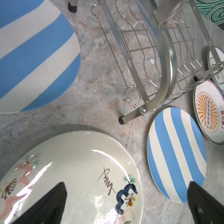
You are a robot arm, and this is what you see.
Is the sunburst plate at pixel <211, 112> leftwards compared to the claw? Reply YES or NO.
NO
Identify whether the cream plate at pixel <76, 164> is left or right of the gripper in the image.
left
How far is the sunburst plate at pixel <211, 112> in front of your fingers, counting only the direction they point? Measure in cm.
31.7
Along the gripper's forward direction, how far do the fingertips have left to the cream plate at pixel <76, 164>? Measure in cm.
7.7
